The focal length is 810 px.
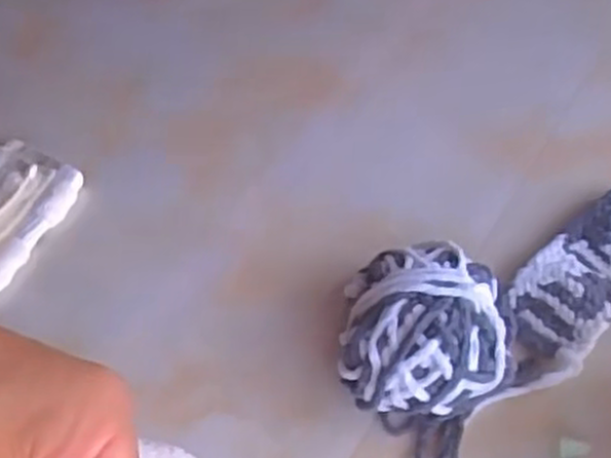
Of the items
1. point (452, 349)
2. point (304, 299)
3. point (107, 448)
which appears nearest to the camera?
point (107, 448)

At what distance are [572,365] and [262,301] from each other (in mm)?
275

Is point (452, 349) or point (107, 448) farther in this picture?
point (452, 349)

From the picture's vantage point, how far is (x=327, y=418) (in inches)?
26.24

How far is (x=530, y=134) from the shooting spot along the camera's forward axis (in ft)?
2.664

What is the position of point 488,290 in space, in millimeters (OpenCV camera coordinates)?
(148, 50, 656)

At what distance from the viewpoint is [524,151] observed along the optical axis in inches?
31.61

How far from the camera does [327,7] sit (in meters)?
0.945

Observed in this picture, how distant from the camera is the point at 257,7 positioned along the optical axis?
0.967 meters

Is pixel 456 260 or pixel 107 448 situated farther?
pixel 456 260

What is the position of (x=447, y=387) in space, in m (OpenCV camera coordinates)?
(0.108, 0.121, 0.620)

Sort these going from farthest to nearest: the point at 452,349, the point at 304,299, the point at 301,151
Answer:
the point at 301,151 > the point at 304,299 > the point at 452,349

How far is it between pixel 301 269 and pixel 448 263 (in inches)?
6.08

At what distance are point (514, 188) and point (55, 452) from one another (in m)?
0.659

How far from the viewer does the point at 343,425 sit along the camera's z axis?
0.663 m

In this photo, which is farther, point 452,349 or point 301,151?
point 301,151

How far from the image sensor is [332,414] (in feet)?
2.190

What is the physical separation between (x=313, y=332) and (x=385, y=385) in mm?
106

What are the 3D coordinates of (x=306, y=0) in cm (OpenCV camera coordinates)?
(0.1, -27.1, 96.5)

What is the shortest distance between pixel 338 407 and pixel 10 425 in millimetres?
508

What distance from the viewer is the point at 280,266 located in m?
0.760

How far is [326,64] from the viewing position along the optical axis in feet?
2.862

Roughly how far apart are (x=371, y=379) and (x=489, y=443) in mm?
119
